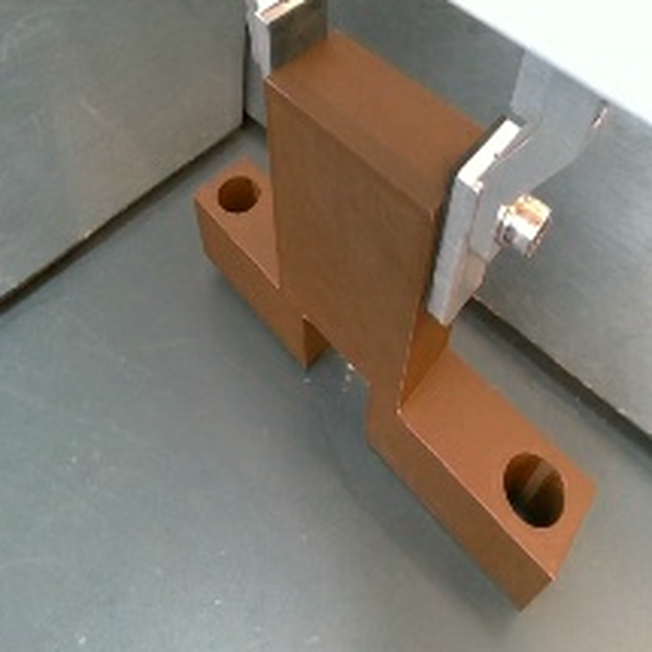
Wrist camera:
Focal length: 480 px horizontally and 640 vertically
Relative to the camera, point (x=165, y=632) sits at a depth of 0.163 meters.
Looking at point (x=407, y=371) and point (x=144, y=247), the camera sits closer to point (x=407, y=371).
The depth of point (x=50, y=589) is 0.170 meters.
